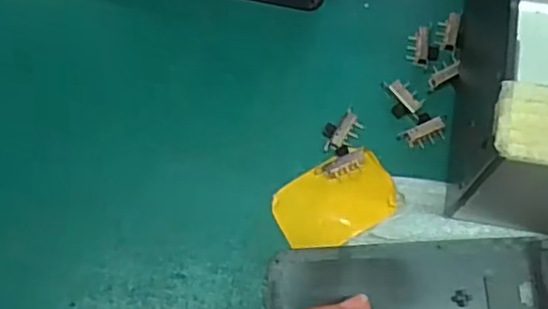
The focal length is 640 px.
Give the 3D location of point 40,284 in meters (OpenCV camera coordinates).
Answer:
(-0.095, 0.053, 0.264)

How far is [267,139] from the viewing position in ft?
0.899

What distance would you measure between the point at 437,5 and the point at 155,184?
0.489 ft

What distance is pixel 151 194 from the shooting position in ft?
0.897

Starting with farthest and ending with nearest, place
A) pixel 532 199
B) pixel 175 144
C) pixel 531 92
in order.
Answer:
pixel 175 144
pixel 532 199
pixel 531 92

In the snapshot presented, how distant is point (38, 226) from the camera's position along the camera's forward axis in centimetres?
27.5

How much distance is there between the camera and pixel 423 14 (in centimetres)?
28.8

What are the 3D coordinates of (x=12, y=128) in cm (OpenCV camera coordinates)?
(-11.5, -1.2, 28.7)

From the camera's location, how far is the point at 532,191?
0.253 m

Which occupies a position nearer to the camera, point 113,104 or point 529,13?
point 529,13

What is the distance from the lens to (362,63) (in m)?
0.283

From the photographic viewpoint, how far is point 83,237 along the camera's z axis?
0.271 m

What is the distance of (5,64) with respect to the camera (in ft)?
0.967

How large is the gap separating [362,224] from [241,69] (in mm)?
88

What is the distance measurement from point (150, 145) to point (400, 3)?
0.425ft

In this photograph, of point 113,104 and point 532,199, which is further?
point 113,104

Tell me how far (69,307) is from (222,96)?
0.108 metres

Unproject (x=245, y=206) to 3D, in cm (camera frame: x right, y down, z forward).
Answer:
(-1.2, 2.1, 26.4)

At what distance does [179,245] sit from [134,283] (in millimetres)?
23

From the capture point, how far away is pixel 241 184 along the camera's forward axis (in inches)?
10.55

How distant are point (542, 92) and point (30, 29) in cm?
22.6

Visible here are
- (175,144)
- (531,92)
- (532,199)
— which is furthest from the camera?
(175,144)
